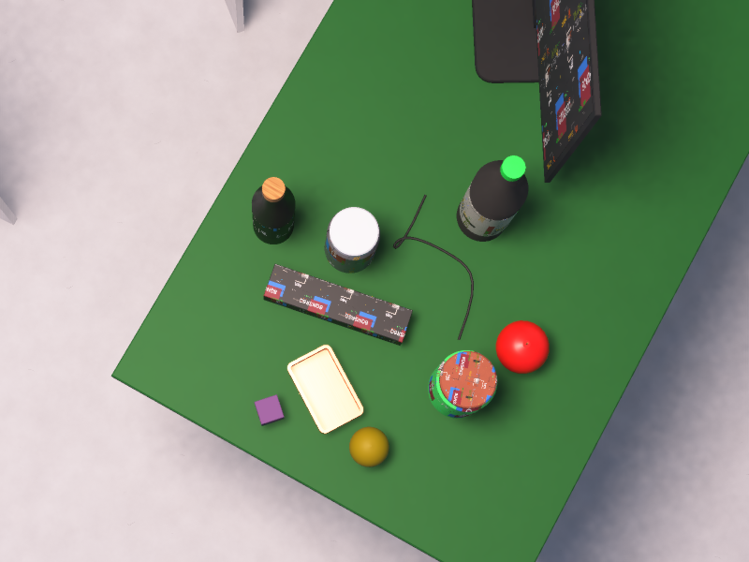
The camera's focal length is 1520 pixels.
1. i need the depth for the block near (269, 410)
The block near (269, 410) is at a depth of 2.14 metres.
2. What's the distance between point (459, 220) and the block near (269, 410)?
As the crow flies, point (459, 220) to the block near (269, 410) is 0.39 metres.
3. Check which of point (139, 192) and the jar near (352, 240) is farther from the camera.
Ranking point (139, 192) and the jar near (352, 240) by depth, the farther comes out as point (139, 192).
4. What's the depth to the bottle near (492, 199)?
The depth of the bottle near (492, 199) is 2.03 metres.
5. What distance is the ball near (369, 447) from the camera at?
In camera coordinates, the ball near (369, 447) has a depth of 2.12 metres.
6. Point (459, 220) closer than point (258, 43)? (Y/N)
Y
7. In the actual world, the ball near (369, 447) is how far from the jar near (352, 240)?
The Euclidean distance from the ball near (369, 447) to the jar near (352, 240) measures 0.29 metres.
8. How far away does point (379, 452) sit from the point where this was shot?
Looking through the camera, point (379, 452) is about 2.12 metres away.
